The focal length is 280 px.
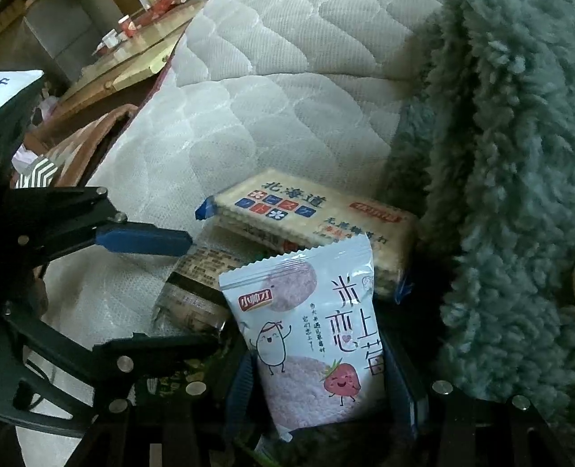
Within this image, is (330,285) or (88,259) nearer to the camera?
(330,285)

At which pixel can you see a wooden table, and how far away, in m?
(133,60), 0.529 m

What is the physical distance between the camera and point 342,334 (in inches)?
3.79

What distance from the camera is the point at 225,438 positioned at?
6.1 centimetres

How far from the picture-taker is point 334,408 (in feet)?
0.29

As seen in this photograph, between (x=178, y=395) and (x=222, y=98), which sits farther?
(x=222, y=98)

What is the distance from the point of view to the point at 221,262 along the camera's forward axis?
155 mm

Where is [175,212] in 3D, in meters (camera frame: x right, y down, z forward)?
(-0.090, -0.018, 0.209)

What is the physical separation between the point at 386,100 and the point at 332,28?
105mm

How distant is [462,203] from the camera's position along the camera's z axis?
10.0 centimetres

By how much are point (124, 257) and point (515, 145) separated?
9.97 inches

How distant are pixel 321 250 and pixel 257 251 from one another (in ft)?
0.23

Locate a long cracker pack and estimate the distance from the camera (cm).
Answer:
(311,220), 13.6 cm

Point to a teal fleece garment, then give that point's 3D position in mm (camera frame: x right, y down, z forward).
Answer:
[535, 171], at (81, -24, 63)

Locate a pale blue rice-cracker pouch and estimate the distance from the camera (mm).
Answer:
(311, 332), 97 mm

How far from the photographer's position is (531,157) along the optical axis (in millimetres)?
63

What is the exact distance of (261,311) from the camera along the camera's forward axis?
0.335 feet

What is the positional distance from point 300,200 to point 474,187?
0.298 feet

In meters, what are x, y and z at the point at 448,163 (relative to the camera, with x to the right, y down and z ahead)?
(0.071, -0.033, 0.106)

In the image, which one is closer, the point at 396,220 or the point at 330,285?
the point at 330,285

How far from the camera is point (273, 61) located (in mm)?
274
